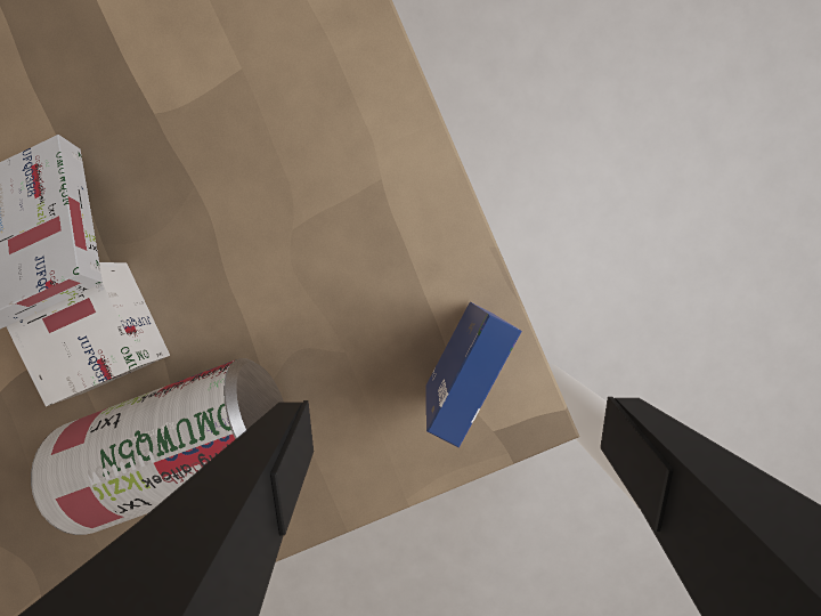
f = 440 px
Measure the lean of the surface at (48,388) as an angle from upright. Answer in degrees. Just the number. 90
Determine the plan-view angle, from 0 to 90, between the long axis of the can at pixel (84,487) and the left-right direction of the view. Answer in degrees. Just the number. 21
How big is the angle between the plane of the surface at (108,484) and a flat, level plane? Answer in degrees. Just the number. 5
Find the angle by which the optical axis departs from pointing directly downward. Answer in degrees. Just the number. 5
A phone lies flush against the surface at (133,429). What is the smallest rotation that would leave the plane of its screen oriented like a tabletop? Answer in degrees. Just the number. 35
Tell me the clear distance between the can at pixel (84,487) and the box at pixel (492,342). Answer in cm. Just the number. 9.0
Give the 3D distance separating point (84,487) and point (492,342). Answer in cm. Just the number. 22.2
